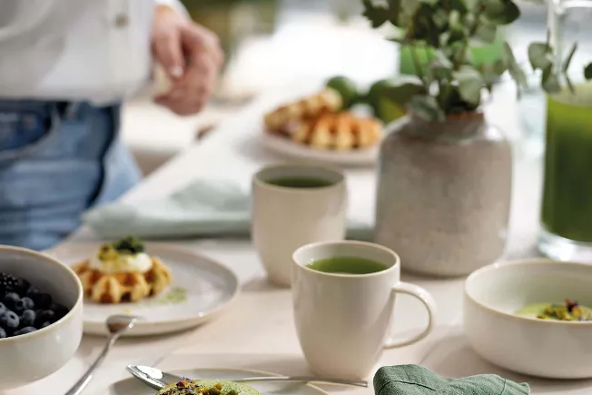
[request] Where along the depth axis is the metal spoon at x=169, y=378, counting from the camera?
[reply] 120.9 cm
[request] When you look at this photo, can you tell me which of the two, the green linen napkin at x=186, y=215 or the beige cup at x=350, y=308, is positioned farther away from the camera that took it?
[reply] the green linen napkin
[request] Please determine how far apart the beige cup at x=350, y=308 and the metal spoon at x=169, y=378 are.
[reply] 15.2 cm
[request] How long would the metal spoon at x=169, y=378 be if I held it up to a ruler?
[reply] 18.9 cm
